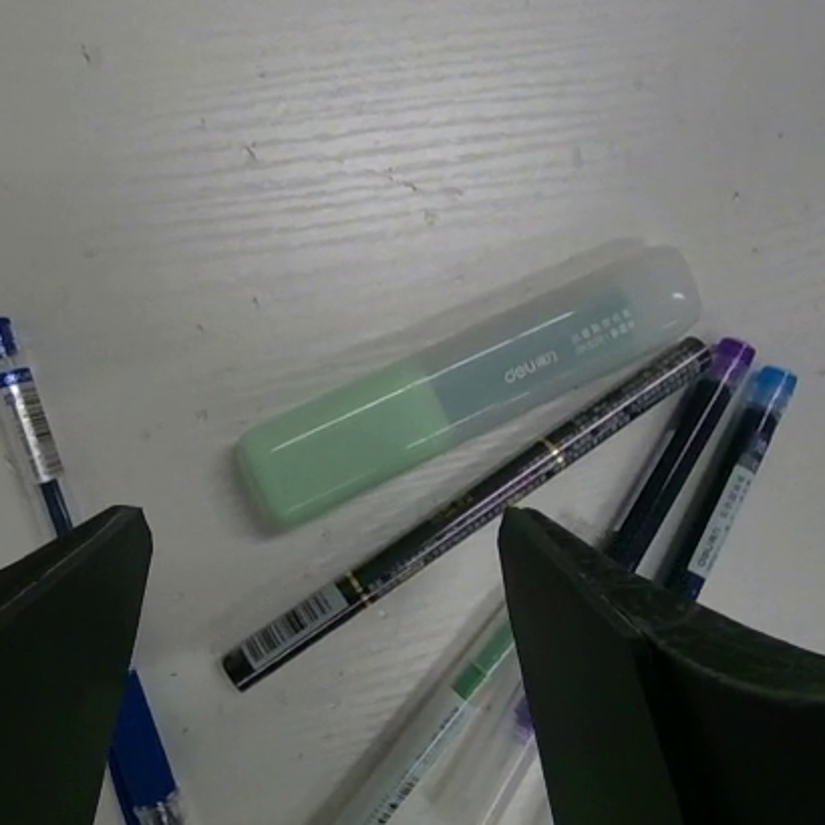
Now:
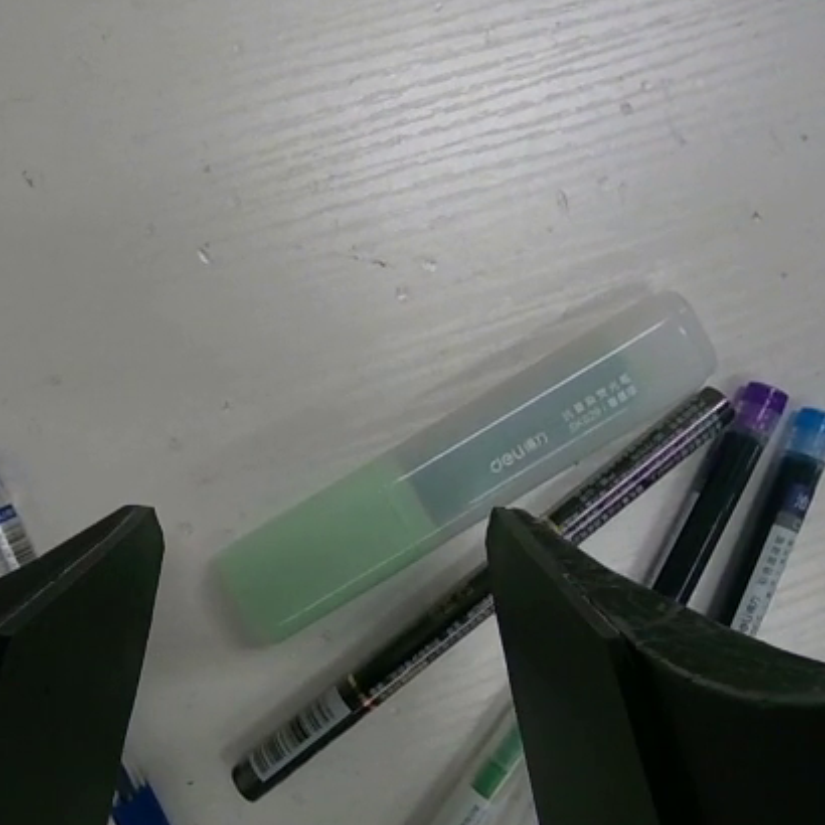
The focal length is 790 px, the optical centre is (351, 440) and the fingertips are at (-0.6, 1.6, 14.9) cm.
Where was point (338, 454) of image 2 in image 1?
[356, 359]
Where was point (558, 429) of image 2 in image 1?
[566, 350]
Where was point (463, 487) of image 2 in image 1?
[479, 394]
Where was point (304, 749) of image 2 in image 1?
[299, 640]
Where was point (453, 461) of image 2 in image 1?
[472, 369]
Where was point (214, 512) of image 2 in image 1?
[234, 401]
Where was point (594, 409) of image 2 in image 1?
[598, 336]
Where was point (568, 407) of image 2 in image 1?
[576, 332]
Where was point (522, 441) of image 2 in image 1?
[534, 357]
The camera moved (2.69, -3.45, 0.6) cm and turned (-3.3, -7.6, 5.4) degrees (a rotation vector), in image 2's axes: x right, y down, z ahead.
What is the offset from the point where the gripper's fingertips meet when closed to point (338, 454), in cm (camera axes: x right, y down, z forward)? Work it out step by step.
Same point in image 1: (356, 359)
Lens distortion: small
With the camera's turn undone = (356, 359) rotated by (3.3, 7.6, -5.4) degrees = (452, 307)
Parallax in y = 307 - 454 = -147 px
Pixels from centre = 307 - 440 = -133 px
Depth = (focal length * move down - pixels from centre * move ahead) / parallax = (790 * (-3.45) - (-133) * 0.6) / (-147) = (-2725.5 - (-79.8)) / (-147) = -2645.7 / (-147) = 18.0 cm
Right of the camera = (x - centre x) * depth / focal length = (338 - 351) * 18.0 / 790 = -0.3 cm
Down from the camera = (y - centre y) * depth / focal length = (454 - 440) * 18.0 / 790 = 0.3 cm
Offset = (right, down, depth) - fingertips = (-0.3, 0.3, 18.0) - (-0.6, 1.6, 14.9) = (0.3, -1.3, 3.1) cm
Between the fingers? no
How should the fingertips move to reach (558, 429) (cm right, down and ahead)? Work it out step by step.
Same point in image 1: (566, 350)
Lens distortion: small
With the camera's turn undone = (566, 350) rotated by (3.3, 7.6, -5.4) degrees = (674, 272)
Parallax in y = 272 - 429 = -157 px
Pixels from centre = 272 - 440 = -168 px
Depth = (focal length * move down - pixels from centre * move ahead) / parallax = (790 * (-3.45) - (-168) * 0.6) / (-157) = (-2725.5 - (-100.8)) / (-157) = -2624.7 / (-157) = 16.7 cm
Right of the camera = (x - centre x) * depth / focal length = (558 - 351) * 16.7 / 790 = 4.4 cm
Down from the camera = (y - centre y) * depth / focal length = (429 - 440) * 16.7 / 790 = -0.2 cm
Offset = (right, down, depth) - fingertips = (4.4, -0.2, 16.7) - (-0.6, 1.6, 14.9) = (5.0, -1.8, 1.8) cm
Between the fingers? no
